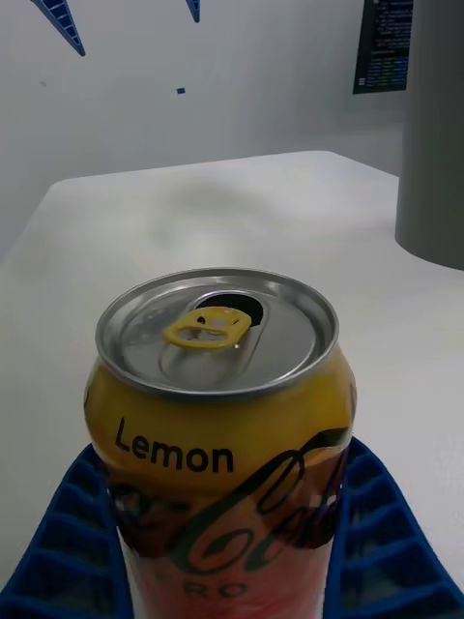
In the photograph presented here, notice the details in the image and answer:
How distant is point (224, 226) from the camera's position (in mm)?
496

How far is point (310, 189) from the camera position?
621 mm

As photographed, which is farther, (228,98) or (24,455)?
(228,98)

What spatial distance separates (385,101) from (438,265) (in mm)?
1414

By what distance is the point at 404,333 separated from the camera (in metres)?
0.283

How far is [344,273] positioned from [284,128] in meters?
1.330

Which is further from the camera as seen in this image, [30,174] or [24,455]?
[30,174]

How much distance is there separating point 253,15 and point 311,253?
1300 mm

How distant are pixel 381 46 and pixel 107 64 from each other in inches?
36.84

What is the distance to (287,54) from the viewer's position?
1.362 meters

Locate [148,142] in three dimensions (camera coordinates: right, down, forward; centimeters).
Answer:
(-30.7, -65.5, 145.7)

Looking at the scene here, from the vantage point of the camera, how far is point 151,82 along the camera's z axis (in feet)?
4.457

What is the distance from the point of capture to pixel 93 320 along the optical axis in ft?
1.039

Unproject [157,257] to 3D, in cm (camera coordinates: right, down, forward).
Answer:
(-7.8, -6.1, 42.1)

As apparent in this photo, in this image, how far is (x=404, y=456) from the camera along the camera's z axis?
7.62 inches

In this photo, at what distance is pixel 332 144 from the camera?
1.555 meters

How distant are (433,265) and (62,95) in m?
1.427

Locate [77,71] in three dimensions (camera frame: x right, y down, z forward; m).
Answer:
(-0.519, -0.833, 1.295)

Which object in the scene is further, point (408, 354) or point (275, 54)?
point (275, 54)

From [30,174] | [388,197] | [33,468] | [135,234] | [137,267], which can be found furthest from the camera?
[30,174]

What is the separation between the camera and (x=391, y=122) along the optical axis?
59.99 inches

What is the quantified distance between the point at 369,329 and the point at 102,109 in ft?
4.697

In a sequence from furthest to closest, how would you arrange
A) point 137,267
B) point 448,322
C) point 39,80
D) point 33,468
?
point 39,80
point 137,267
point 448,322
point 33,468
